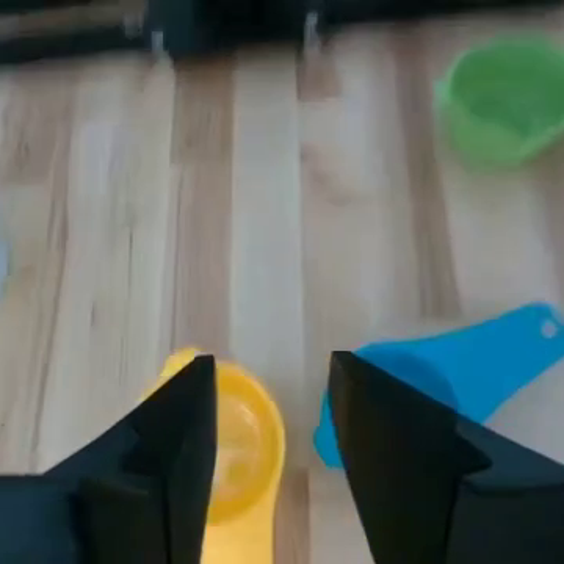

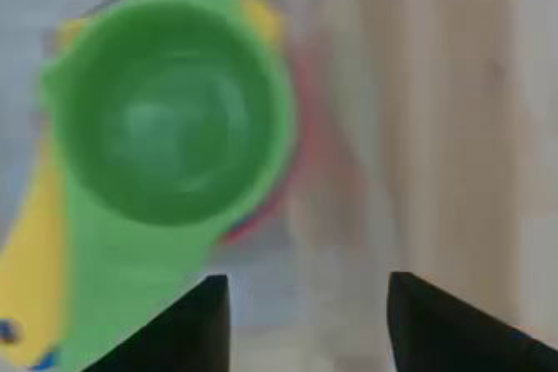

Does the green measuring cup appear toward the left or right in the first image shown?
Right.
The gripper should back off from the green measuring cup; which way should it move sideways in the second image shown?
Right.
